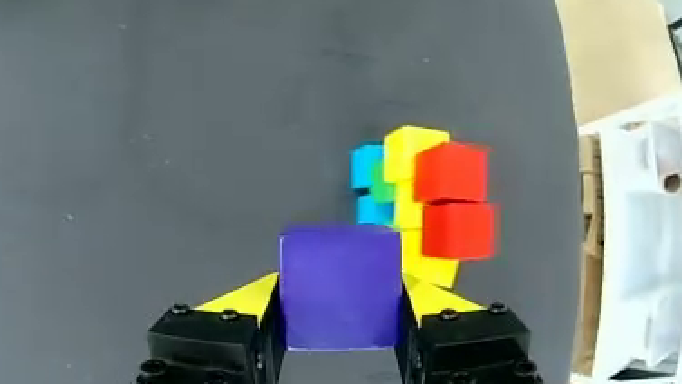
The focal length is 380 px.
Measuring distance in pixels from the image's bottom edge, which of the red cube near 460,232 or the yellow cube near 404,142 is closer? the red cube
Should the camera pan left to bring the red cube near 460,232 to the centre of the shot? no
